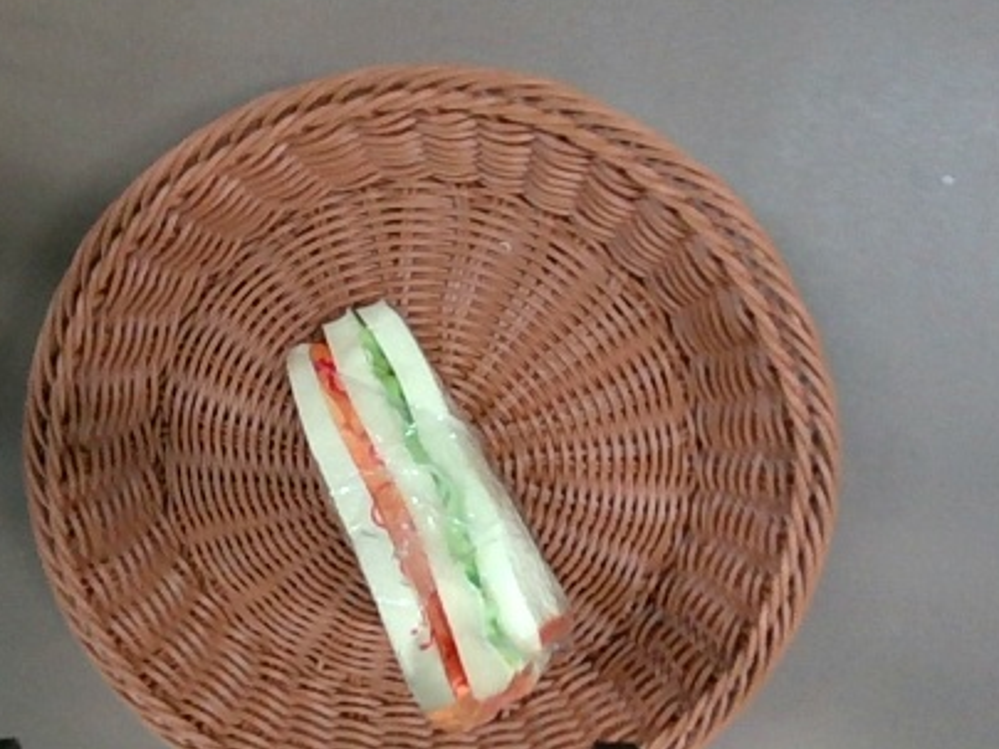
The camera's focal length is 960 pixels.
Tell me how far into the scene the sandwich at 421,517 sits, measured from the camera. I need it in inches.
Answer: 12.1
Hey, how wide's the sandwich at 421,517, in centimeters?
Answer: 5.3
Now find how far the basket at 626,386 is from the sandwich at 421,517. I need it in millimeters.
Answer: 111
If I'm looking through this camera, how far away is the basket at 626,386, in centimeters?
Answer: 36.8
